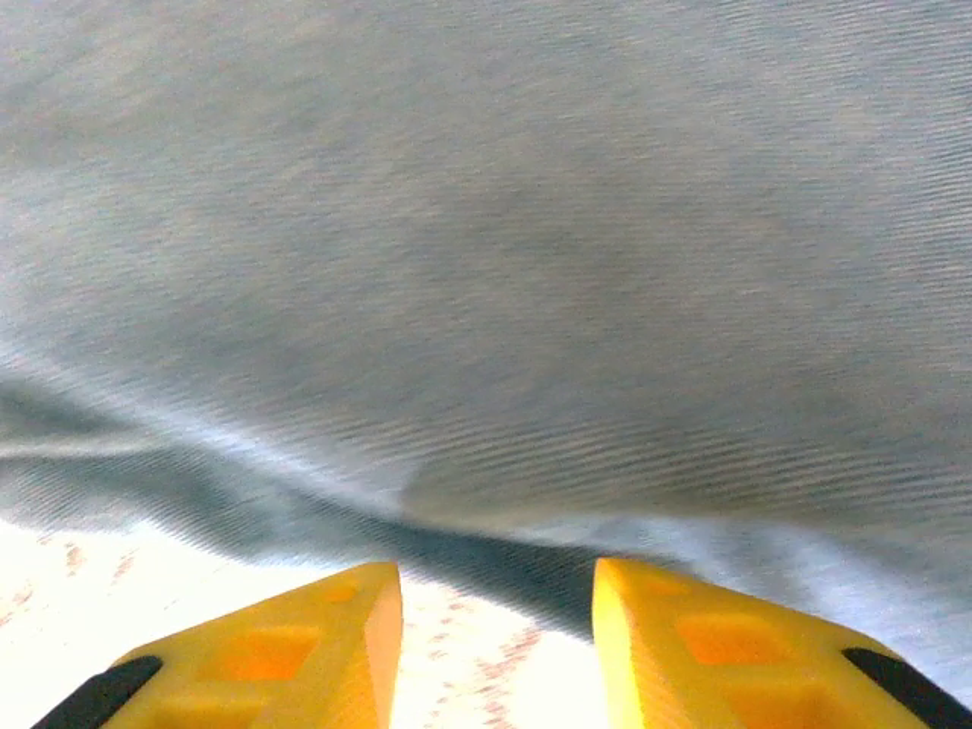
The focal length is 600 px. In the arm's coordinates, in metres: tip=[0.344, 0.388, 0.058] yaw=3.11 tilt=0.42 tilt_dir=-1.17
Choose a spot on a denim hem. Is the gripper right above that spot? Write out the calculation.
Denim hem: at (486, 274)
Where the gripper would land: (524, 522)
Offset right in the picture ≈ -0.008 m
Offset up in the picture ≈ 0.053 m
Picture right, in the arm's axes = (cos(yaw), sin(yaw)) = (cos(3.11), sin(3.11)) = (-1.000, 0.032)
Picture up, in the arm's axes = (-sin(yaw), cos(yaw)) = (-0.032, -1.000)
Move = offset right × picture right + offset up × picture up = -0.008 × (-1.000, 0.032) + 0.053 × (-0.032, -1.000) = (0.006, -0.053) m
New position = tip + move = (0.344, 0.388) + (0.006, -0.053) = (0.350, 0.335) m
Distance to move = √(0.006² + (-0.053)²) = 0.053 m
Lined up (within 0.02 m)? 0.053 ≥ 0.02, so no
